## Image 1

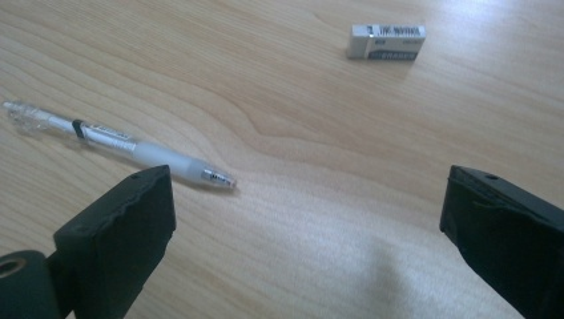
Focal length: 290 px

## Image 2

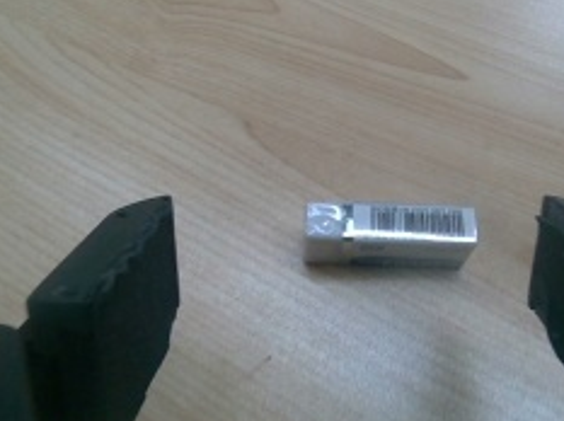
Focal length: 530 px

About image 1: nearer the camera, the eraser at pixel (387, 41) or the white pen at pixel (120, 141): the white pen
